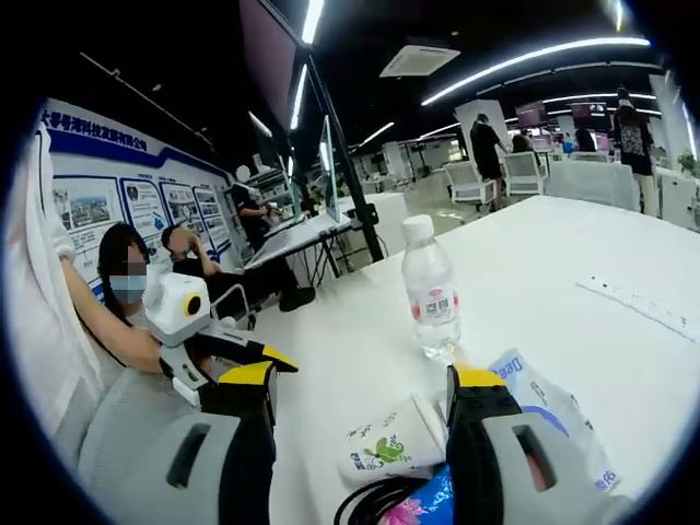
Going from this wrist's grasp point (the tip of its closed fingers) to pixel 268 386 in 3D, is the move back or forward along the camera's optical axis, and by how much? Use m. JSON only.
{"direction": "back", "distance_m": 0.049}

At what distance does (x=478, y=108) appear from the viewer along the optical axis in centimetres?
387.2

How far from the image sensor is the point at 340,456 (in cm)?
13.7

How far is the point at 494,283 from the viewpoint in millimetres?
367

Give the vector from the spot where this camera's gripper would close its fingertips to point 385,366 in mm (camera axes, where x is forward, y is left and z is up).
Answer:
(159, -22, -80)

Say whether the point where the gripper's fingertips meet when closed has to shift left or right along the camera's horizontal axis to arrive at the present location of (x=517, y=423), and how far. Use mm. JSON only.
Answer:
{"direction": "right", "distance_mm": 38}

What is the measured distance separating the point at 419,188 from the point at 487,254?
474.6 centimetres

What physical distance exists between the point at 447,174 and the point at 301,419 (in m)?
3.245

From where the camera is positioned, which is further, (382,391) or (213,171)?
(213,171)

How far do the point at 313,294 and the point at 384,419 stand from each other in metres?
0.421

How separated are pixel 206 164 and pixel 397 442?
470.4 centimetres

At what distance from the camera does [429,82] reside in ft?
10.559

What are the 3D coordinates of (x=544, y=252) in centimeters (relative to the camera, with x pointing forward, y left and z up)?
(38.7, -40.2, 3.1)

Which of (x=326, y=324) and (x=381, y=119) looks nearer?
(x=326, y=324)

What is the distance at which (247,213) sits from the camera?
2.010 m

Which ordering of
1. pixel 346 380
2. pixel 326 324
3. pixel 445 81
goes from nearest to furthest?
1. pixel 346 380
2. pixel 326 324
3. pixel 445 81

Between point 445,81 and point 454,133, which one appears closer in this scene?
point 445,81

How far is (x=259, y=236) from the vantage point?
217.0 centimetres

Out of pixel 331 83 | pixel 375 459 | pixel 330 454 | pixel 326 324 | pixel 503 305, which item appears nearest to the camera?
pixel 375 459

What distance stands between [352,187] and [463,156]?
5330mm

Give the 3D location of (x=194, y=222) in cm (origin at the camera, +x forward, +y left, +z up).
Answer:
(244.9, 222.9, 58.1)

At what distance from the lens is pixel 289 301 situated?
55.1cm

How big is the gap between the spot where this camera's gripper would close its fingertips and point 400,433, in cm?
7.1

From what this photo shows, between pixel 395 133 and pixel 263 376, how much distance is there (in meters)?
5.666

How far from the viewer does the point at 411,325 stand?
13.72 inches

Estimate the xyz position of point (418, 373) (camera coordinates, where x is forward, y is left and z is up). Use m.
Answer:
(0.257, -0.071, -0.133)

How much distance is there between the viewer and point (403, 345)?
31.4cm
